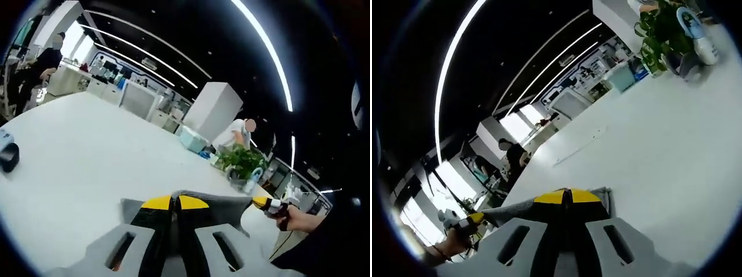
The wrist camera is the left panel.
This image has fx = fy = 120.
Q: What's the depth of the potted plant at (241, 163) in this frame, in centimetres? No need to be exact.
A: Looks like 79 cm.
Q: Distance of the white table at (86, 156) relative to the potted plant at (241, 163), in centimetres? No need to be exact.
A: Around 88 cm, point to point.
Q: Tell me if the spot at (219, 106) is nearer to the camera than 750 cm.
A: Yes
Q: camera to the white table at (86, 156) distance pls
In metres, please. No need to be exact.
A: Estimated at 0.24 m.
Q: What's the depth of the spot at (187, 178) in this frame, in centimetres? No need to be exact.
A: 49 cm or so.
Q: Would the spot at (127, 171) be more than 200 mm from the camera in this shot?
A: Yes
